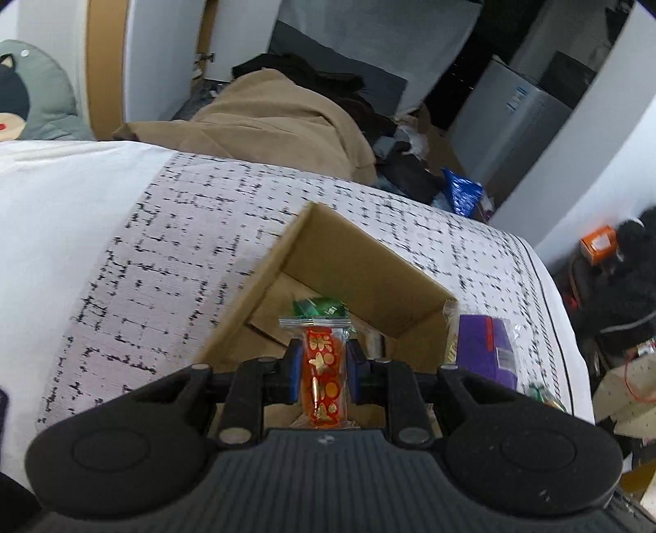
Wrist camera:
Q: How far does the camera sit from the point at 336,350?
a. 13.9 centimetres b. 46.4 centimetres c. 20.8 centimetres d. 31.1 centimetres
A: a
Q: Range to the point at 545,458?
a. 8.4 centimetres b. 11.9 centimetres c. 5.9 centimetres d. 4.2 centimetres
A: d
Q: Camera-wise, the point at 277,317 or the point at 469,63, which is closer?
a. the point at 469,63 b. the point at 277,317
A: b
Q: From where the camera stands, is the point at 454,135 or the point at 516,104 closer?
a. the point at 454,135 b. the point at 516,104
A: b
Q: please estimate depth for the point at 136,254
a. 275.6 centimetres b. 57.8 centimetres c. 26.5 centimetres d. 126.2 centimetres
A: c
